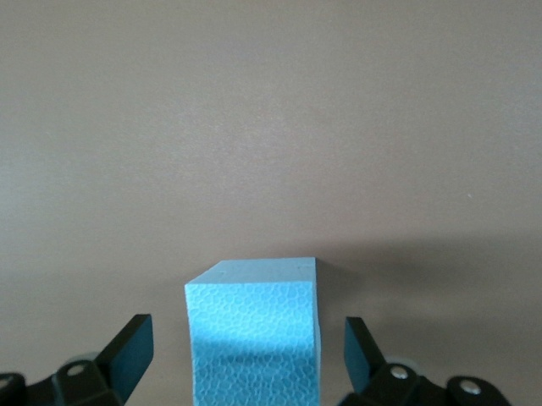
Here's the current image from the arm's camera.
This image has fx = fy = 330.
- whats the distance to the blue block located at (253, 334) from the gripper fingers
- 2.2 centimetres.
